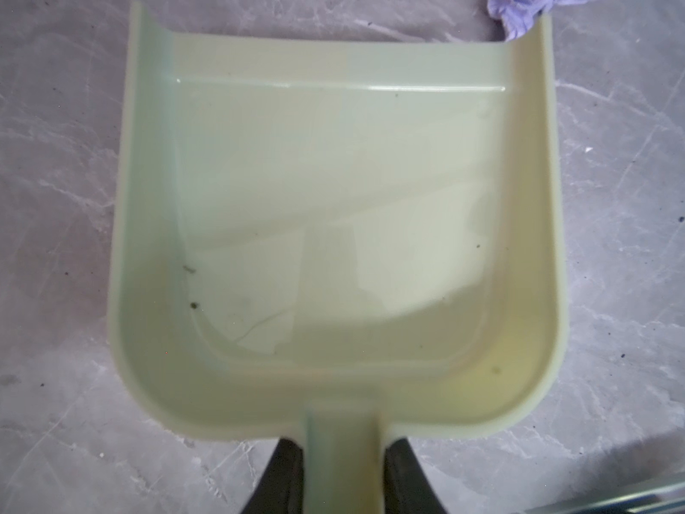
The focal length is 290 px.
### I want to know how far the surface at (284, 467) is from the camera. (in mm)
It's about 67 millimetres away.

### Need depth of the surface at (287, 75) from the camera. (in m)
0.098 metres from the camera.

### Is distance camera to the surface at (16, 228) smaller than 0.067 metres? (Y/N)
N

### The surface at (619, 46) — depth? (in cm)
The surface at (619, 46) sits about 13.0 centimetres away.

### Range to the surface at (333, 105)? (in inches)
The depth is 3.9 inches.

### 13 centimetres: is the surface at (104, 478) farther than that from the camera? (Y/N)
Y

